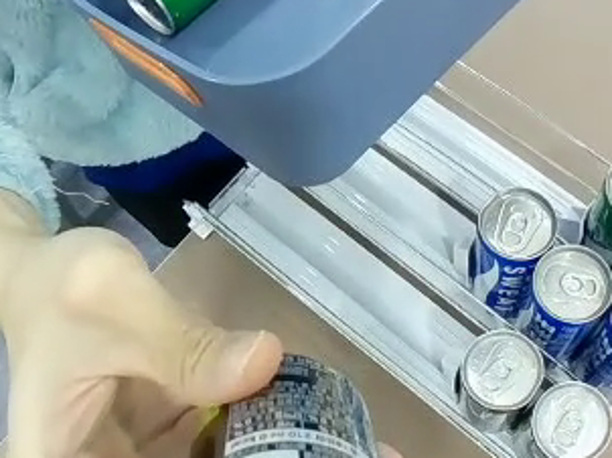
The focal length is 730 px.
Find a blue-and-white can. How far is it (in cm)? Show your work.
Location: (515, 223)
Endpoints: (476, 235), (535, 261)
Span in pixels = sqrt((535 - 476)^2 + (261 - 235)^2) = 64 px
Real span: about 4.2 cm
Depth = focal length * real span / span in pixels = 730 * 4.2 / 64 = 47.9 cm
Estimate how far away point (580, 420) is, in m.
0.42
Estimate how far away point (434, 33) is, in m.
0.33
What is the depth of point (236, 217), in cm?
64.0
